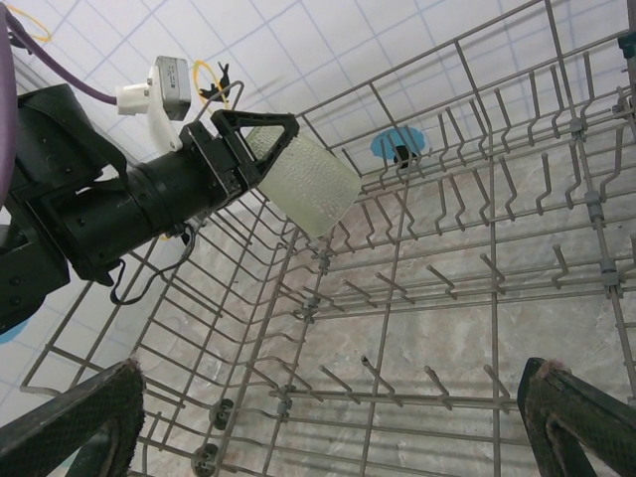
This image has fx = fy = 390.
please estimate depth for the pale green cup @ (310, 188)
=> 359 mm or so.
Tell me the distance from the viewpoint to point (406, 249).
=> Roughly 491 mm.
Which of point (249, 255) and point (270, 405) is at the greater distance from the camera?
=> Farther: point (249, 255)
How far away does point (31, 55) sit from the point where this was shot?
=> It's 685 mm away.
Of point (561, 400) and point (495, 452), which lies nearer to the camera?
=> The nearer one is point (561, 400).
